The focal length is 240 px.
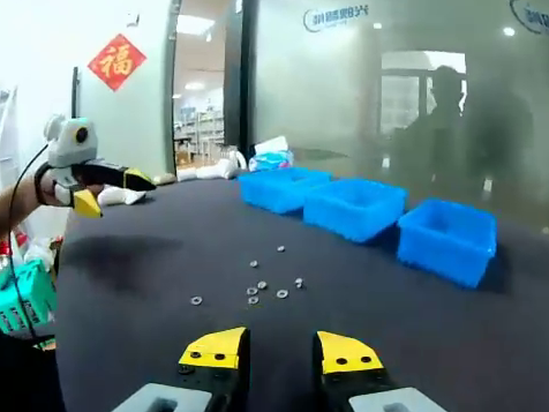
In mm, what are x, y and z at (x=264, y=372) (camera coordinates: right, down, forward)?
(-7, 107, 131)

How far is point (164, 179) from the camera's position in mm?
648

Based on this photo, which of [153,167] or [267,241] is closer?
[267,241]

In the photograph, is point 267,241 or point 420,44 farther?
point 420,44

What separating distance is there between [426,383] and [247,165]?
0.92m

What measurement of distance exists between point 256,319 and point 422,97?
0.59m

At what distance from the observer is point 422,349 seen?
13.3 centimetres

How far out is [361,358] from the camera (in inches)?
2.90

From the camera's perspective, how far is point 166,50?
1.41 m

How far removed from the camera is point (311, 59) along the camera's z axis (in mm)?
665

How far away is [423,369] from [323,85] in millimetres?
726

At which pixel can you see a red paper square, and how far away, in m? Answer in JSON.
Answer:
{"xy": [117, 61], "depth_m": 1.222}

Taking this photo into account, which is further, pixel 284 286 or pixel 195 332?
pixel 284 286

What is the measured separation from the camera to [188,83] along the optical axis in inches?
150.05

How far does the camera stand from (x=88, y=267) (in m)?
0.24

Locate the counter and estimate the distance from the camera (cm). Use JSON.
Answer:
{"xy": [271, 287], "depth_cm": 22.2}

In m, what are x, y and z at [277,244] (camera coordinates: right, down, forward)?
(0.004, 0.049, 0.310)

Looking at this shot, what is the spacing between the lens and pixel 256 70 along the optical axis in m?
0.86

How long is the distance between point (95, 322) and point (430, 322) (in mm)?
292
